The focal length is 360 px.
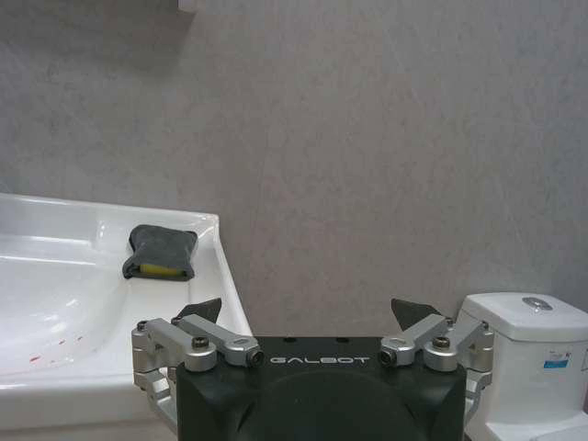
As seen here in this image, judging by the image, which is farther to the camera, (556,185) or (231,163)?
(556,185)

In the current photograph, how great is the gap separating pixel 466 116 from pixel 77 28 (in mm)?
813

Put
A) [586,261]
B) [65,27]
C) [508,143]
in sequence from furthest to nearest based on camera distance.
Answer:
[586,261]
[508,143]
[65,27]

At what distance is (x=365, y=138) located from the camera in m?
0.787

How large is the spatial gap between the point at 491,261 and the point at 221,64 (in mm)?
840

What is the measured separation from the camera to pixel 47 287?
0.551 meters

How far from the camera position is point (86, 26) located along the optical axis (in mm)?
598

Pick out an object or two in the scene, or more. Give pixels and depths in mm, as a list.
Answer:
- white toilet [527,331]: 824 mm
- dark grey towel [160,254]: 556 mm

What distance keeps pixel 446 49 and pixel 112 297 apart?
82.6cm

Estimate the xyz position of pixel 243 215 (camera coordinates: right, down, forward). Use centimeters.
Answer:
(-9.8, -1.5, 75.6)

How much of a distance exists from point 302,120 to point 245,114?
118mm

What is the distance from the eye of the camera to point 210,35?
2.148ft

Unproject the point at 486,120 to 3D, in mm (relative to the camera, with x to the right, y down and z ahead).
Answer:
(474, -246, 860)

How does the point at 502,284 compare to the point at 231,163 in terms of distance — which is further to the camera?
the point at 502,284

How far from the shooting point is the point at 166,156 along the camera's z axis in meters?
0.686

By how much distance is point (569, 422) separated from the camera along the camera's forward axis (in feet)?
2.942

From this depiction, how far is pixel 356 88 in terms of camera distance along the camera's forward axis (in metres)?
0.754

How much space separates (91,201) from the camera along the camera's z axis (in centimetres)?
66.7
